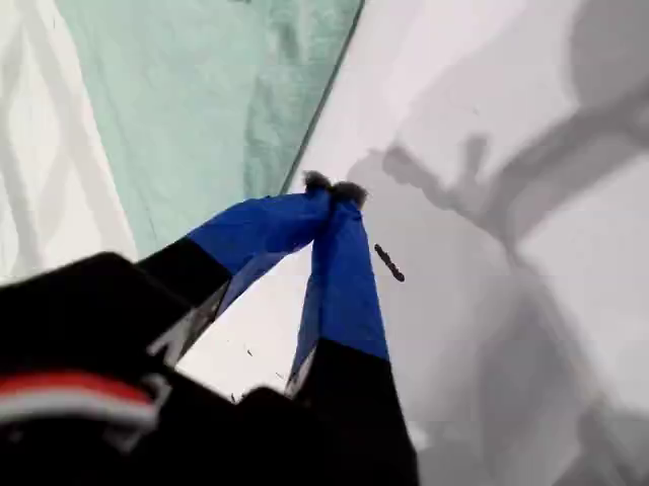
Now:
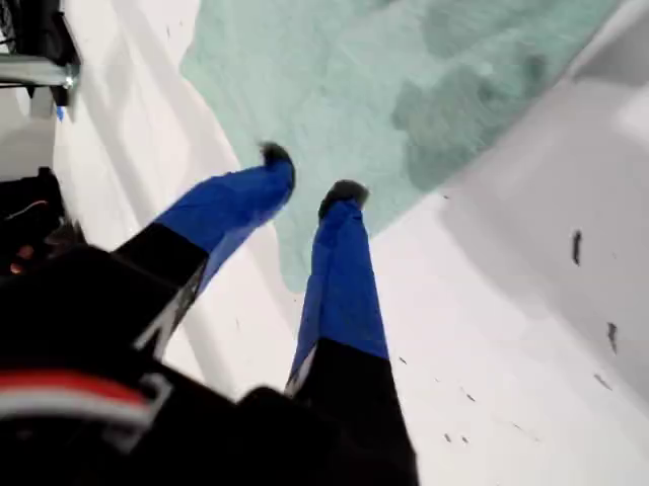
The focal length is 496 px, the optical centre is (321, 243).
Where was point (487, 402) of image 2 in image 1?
[263, 351]
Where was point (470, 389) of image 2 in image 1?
[251, 341]
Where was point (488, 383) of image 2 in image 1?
[264, 332]
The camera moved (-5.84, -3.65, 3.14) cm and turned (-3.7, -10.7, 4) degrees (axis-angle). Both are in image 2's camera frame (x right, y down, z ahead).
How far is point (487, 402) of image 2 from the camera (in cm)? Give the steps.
In image 1: (263, 351)
Lens distortion: small
With the camera's turn undone = (263, 351) rotated by (3.7, 10.7, -4) degrees = (362, 318)
Parallax in x = 362 − 487 = -125 px
Pixels from centre = 362 − 321 = 41 px
Depth = (focal length × move right − pixels from centre × move ahead) / parallax = (496 × (-5.84) − 41 × 3.14) / (-125) = (-2896.64 − 128.74) / (-125) = -3025.38 / (-125) = 24.2 cm
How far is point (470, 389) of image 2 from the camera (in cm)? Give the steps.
In image 1: (251, 341)
Lens distortion: small
With the camera's turn undone = (251, 341) rotated by (3.7, 10.7, -4) degrees = (350, 309)
Parallax in x = 350 − 470 = -120 px
Pixels from centre = 350 − 321 = 29 px
Depth = (focal length × move right − pixels from centre × move ahead) / parallax = (496 × (-5.84) − 29 × 3.14) / (-120) = (-2896.64 − 91.06) / (-120) = -2987.7 / (-120) = 24.9 cm
